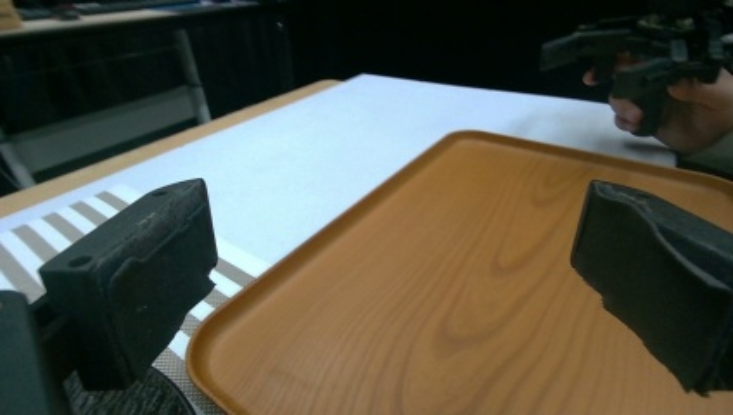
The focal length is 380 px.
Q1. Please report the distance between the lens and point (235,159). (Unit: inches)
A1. About 17.0 in from the camera.

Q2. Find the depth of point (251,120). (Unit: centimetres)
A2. Close to 54.5 cm.

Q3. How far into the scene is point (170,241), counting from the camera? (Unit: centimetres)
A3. 7.3 cm or so.

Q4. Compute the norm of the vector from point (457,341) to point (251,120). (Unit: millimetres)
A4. ~448 mm

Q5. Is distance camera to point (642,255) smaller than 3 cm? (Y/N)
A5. N

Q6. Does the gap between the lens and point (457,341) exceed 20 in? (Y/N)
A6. N

